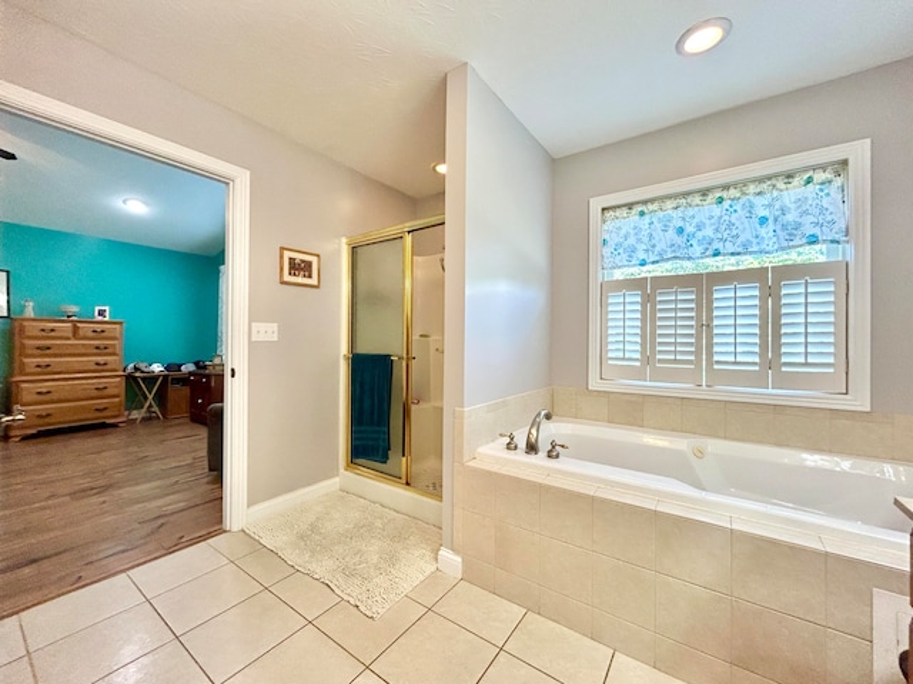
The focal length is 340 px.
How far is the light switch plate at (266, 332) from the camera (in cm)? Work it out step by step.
Opposite edges: (250, 332), (278, 332)
Real span ≈ 17.7 cm
Span in the image = 278 − 250 = 28 px
Distance = focal length × real span ÷ span in the image = 340 × 17.7 ÷ 28 = 214.9 cm
